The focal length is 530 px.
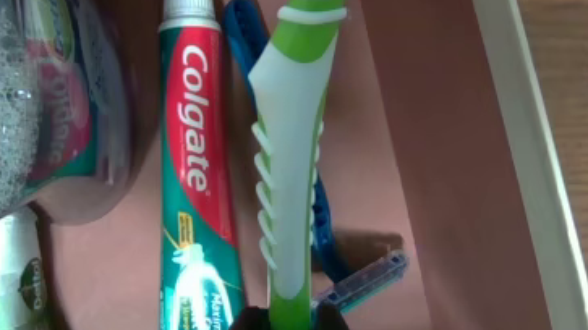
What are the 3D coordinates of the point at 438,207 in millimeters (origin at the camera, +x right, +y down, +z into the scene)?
(45, 13, 166)

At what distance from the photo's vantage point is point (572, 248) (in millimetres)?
106

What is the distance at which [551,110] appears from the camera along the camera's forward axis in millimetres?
207

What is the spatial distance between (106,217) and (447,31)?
0.13 m

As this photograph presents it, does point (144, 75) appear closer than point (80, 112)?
No

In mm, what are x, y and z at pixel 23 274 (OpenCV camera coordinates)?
(-82, 33, 158)

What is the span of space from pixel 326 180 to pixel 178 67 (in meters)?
0.07

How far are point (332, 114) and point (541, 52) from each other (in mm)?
88

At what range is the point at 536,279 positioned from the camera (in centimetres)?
11.7

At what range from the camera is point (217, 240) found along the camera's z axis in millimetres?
170

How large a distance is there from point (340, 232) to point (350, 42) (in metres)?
0.07

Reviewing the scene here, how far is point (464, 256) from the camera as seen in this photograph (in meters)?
0.15

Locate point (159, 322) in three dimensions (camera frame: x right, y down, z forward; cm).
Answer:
(-4.6, 5.4, 18.1)

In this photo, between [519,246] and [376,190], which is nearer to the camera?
[519,246]

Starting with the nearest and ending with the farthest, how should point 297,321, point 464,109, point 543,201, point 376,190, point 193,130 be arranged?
point 297,321 < point 543,201 < point 464,109 < point 193,130 < point 376,190

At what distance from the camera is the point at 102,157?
0.14 m

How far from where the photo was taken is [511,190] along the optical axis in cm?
12.1

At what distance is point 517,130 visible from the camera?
11.4cm

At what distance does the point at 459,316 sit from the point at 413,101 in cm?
6.9

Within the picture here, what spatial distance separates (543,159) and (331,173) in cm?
9.3

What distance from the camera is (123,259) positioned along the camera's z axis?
7.14 inches

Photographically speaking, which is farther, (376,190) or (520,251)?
(376,190)

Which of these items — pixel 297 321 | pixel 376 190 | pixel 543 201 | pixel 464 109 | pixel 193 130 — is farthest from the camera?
pixel 376 190
